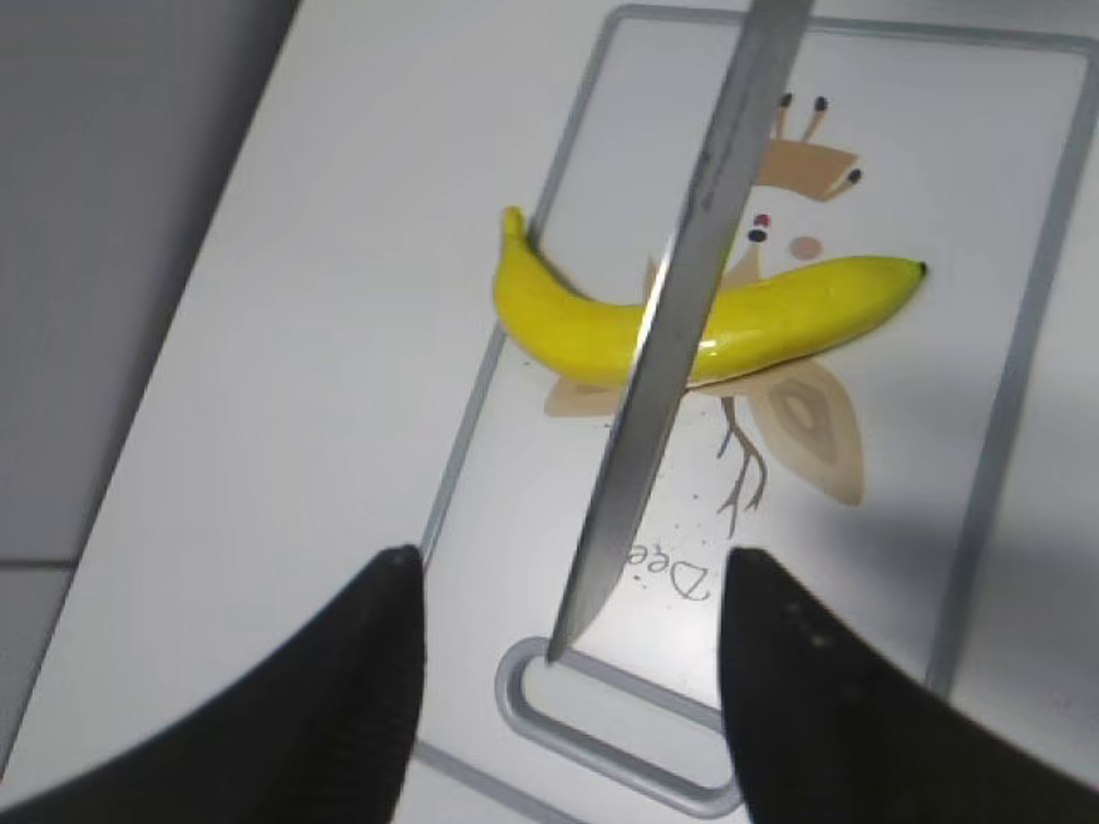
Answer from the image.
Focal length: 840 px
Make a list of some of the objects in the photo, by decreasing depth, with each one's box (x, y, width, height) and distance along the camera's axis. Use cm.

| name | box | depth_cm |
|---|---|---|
| white cutting board | [422, 12, 672, 809] | 34.4 |
| yellow banana | [495, 208, 432, 178] | 31.6 |

